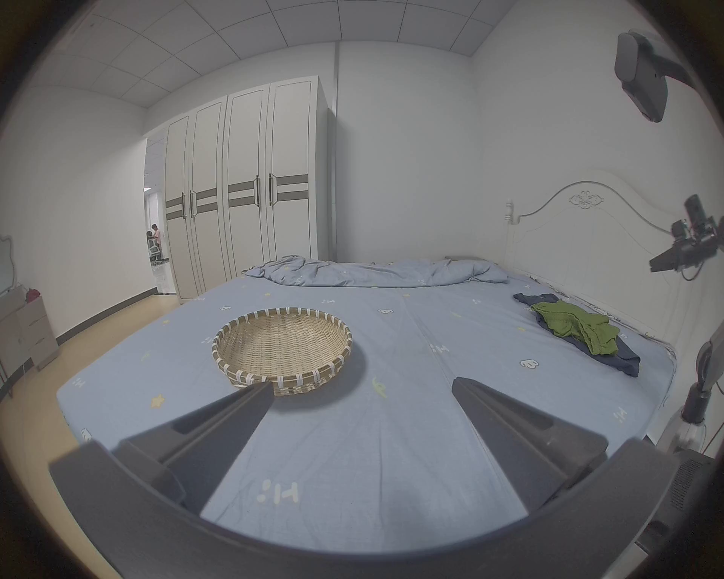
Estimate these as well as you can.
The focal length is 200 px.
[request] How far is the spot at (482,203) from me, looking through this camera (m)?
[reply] 1.734 m
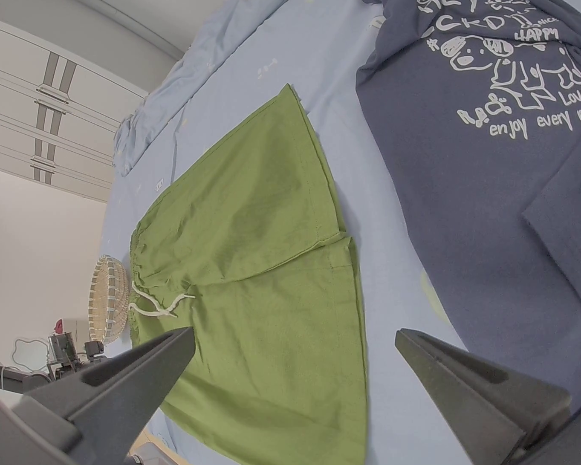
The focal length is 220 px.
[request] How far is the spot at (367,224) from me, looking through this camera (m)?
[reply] 0.191 m
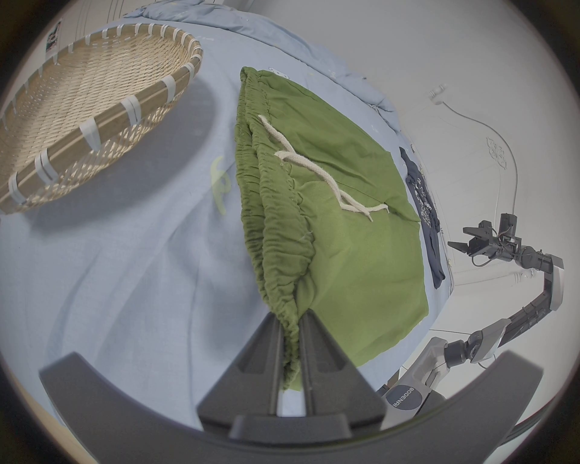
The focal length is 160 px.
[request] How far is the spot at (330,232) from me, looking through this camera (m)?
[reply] 0.128 m
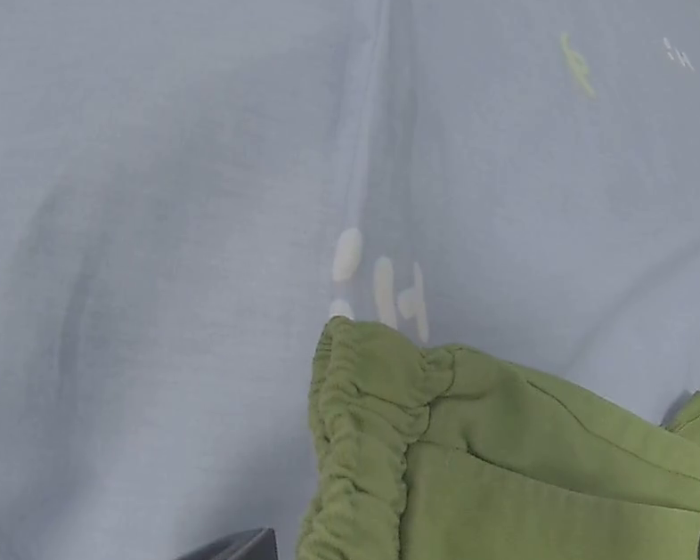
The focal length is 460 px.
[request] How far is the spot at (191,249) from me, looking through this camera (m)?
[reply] 0.146 m
